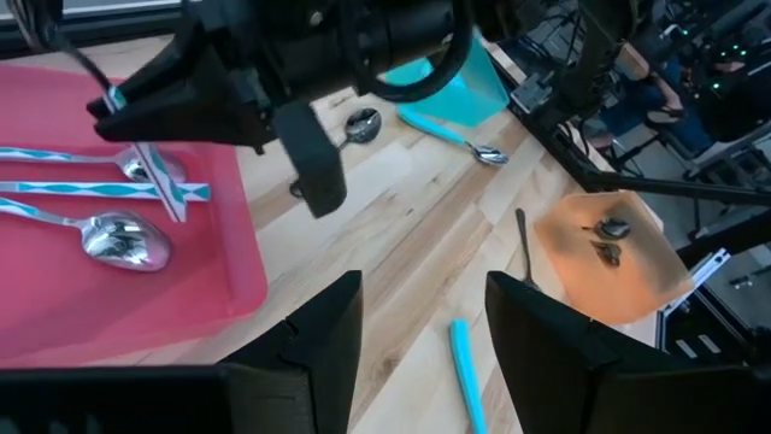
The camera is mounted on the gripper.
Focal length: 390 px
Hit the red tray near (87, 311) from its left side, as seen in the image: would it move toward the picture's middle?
Yes.
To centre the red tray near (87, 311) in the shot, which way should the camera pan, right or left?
Left.
